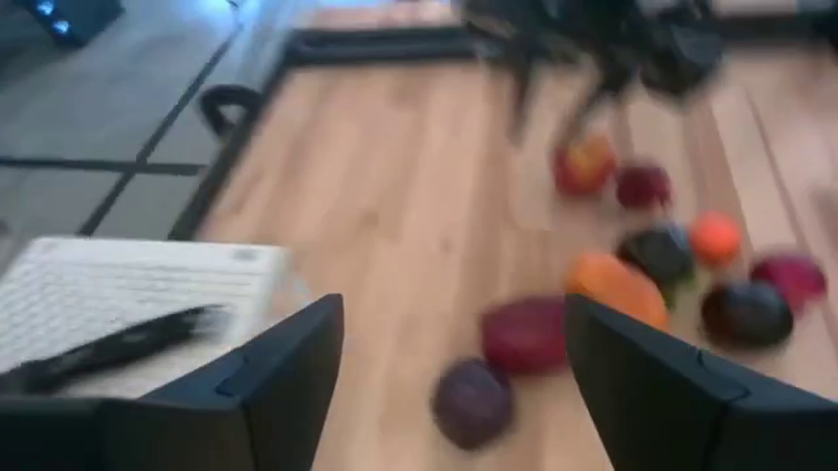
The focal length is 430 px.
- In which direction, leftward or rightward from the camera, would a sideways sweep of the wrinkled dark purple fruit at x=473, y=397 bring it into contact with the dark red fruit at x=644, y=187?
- Rightward
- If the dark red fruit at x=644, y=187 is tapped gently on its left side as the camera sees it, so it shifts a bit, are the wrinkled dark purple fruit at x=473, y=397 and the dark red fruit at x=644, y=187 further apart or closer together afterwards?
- Further apart
